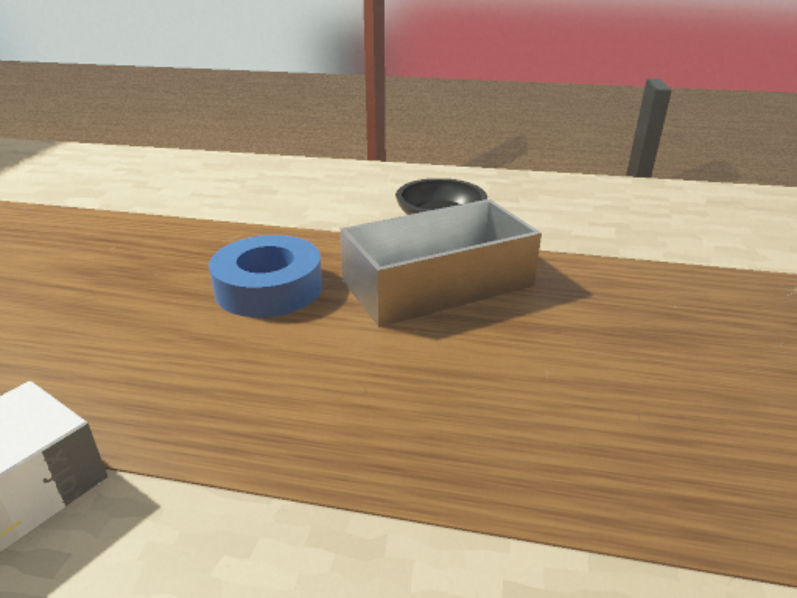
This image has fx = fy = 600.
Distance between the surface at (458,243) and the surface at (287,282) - 11.6 cm
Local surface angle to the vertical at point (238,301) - 0°
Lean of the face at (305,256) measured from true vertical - 90°
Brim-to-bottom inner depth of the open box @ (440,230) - 3.2 cm
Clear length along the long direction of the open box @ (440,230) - 9.4 cm
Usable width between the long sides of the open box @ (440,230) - 4.7 cm
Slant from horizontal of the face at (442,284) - 90°
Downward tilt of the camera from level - 32°
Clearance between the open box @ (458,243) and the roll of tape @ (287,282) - 1.2 cm
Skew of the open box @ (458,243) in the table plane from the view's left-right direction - 25°
